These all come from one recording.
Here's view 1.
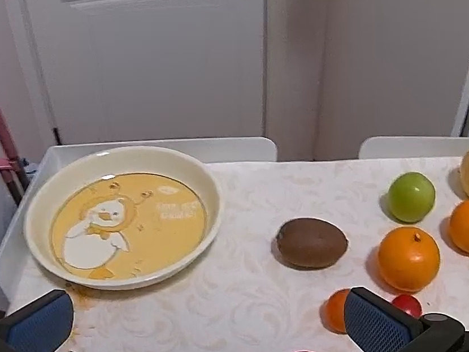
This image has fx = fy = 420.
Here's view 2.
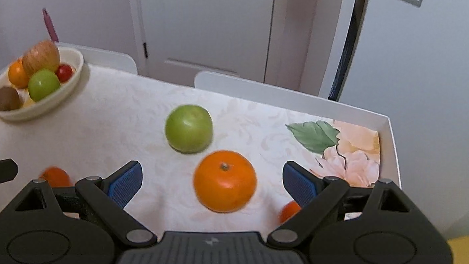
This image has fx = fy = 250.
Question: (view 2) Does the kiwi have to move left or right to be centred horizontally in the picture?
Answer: right

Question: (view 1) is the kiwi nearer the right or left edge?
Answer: right

